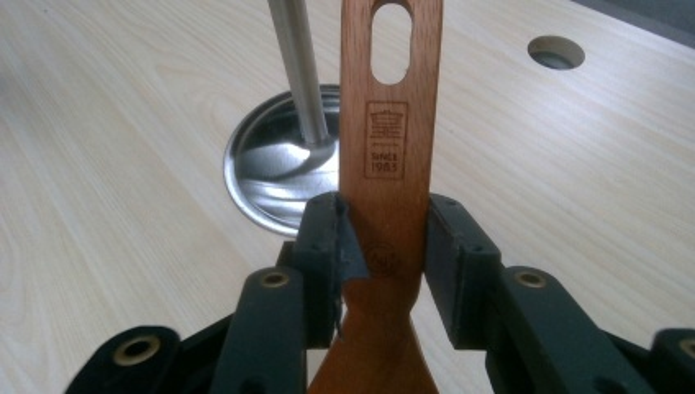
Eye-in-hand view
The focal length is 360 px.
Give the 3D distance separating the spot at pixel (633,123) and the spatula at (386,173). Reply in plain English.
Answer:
Straight-line distance, the spot at pixel (633,123) to the spatula at (386,173): 0.289 m.
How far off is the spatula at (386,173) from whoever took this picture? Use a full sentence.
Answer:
By my estimate, the spatula at (386,173) is 0.092 m from the camera.
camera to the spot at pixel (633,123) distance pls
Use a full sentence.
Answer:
The spot at pixel (633,123) sits 0.277 m from the camera.
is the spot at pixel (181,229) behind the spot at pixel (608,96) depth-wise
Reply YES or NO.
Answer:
NO
